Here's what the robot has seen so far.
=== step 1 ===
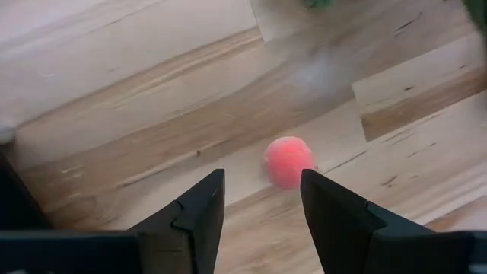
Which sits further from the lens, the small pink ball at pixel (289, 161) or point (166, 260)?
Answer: the small pink ball at pixel (289, 161)
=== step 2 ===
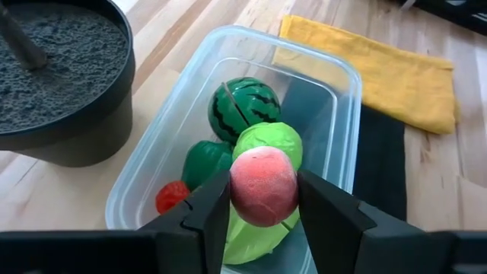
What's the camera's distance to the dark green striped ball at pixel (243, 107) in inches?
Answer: ~7.5 inches
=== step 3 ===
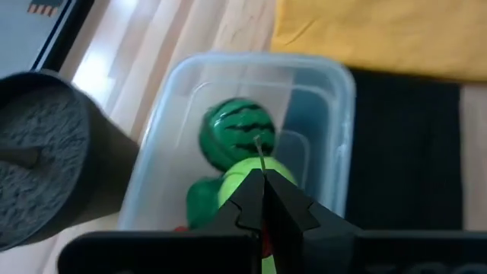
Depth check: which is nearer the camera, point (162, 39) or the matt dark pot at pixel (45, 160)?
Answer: the matt dark pot at pixel (45, 160)
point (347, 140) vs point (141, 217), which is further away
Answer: point (141, 217)
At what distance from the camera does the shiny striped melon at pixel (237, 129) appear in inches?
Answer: ~6.8 inches
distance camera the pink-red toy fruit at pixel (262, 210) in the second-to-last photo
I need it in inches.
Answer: ~3.7 inches
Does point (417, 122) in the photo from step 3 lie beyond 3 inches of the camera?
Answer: yes
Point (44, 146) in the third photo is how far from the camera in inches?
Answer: ~6.8 inches
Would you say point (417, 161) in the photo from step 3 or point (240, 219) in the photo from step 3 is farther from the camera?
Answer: point (417, 161) in the photo from step 3
